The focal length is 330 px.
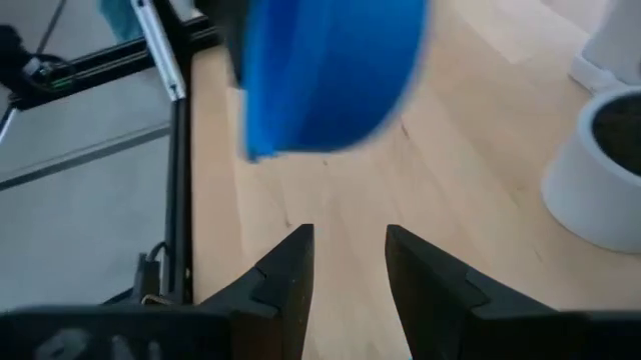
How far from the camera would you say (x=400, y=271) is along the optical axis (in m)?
0.090

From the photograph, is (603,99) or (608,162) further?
(603,99)

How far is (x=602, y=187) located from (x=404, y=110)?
0.617 feet

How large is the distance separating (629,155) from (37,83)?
2.229 feet

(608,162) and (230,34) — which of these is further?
(608,162)

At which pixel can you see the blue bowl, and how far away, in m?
(331, 70), 0.078 m

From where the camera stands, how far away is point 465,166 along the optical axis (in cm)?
29.6

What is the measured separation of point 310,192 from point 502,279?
172mm

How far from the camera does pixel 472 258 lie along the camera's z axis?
0.249 metres

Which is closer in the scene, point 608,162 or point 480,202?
point 608,162

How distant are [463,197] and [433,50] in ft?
0.693

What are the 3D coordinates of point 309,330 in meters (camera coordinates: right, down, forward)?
(-0.006, 0.114, 0.242)

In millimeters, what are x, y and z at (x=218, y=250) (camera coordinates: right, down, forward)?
(-91, 66, 298)

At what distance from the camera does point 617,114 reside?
0.213m

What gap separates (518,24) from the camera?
396 millimetres

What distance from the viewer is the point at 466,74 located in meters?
0.363

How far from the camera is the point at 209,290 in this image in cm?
27.7

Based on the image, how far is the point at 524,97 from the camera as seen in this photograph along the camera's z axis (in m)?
0.329
